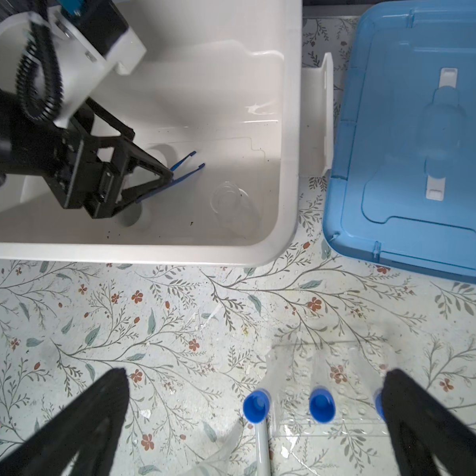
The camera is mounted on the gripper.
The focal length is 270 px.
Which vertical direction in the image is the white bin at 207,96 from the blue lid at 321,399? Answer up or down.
up
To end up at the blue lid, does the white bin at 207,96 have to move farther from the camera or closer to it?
closer
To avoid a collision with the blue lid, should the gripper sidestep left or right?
left
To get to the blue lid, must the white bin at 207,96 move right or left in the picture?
right
